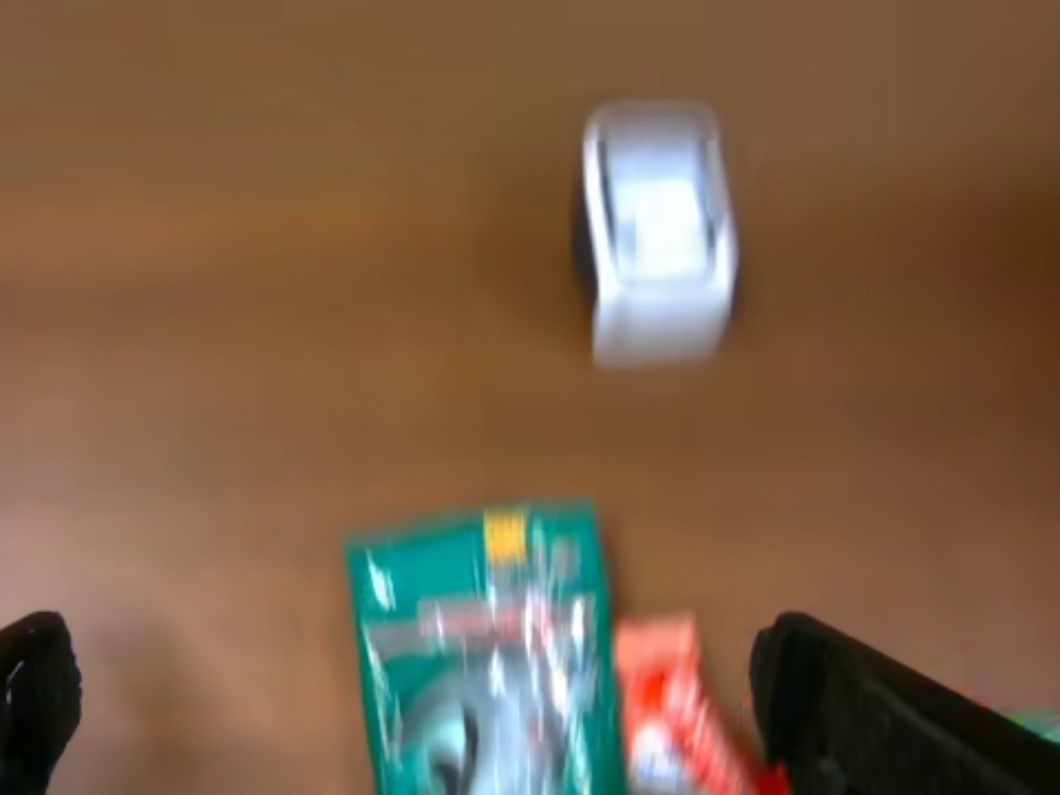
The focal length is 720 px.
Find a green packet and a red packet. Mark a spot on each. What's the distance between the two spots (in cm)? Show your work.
Green packet: at (478, 641), depth ≈ 37.7 cm
Red packet: at (668, 707), depth ≈ 35.7 cm
Offset across the image ≈ 9.8 cm
Depth offset = 37.7 − 35.7 = 2.0 cm
Total distance = √(offset across the image² + depth offset²) = √(9.8² + 2.0²) = 10.0 cm
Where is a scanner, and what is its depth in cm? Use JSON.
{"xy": [656, 232], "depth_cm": 45.8}
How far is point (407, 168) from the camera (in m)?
0.54
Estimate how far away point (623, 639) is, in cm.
37.8
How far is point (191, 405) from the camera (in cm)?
47.3
